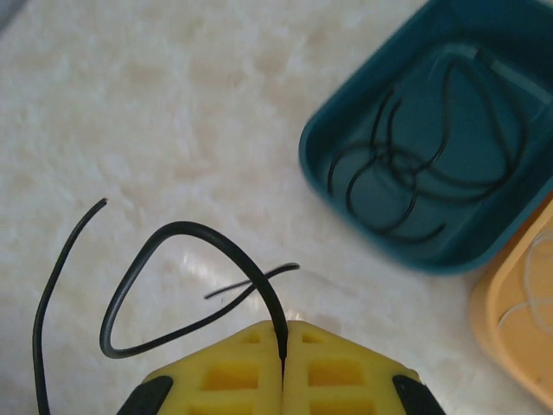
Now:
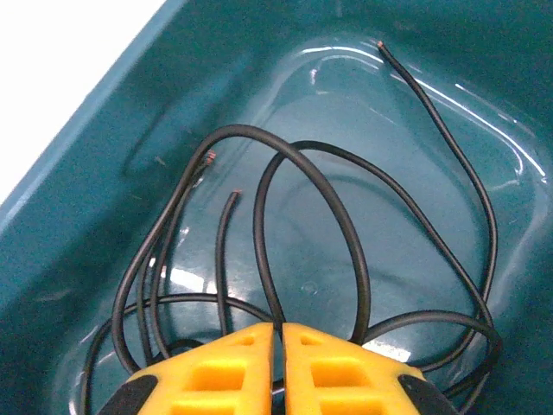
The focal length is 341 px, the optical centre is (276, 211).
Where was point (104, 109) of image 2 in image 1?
[388, 48]
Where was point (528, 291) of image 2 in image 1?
[539, 153]
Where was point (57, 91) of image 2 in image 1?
[320, 56]
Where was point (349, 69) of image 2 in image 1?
[461, 58]
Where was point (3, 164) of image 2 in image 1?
[294, 84]
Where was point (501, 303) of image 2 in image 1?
[526, 159]
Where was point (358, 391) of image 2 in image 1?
on the gripper
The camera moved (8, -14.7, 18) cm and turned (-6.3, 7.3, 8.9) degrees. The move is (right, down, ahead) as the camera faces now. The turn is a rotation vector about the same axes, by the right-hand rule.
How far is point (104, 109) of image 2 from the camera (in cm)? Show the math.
Same point in image 1: (388, 48)
Lens distortion: small
Corrected for the turn = (388, 48) rotated by (6.3, -7.3, -8.9) degrees = (317, -8)
Disparity in x = 317 - 104 = 213 px
Pixels from centre = 317 - 276 = 41 px
Depth = (focal length * move right - pixels from centre * move ahead) / disparity = (341 * 8 - 41 * 18) / 213 = (2728 - 738) / 213 = 1990 / 213 = 9.3 cm
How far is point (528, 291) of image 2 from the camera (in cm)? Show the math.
Same point in image 1: (539, 153)
Lens distortion: small
Corrected for the turn = (539, 153) rotated by (6.3, -7.3, -8.9) degrees = (468, 85)
Disparity in y = 85 - 291 = -206 px
Pixels from centre = 85 - 211 = -126 px
Depth = (focal length * move down - pixels from centre * move ahead) / disparity = (341 * (-14.7) - (-126) * 18) / (-206) = (-5012.7 - (-2268)) / (-206) = -2744.7 / (-206) = 13.3 cm
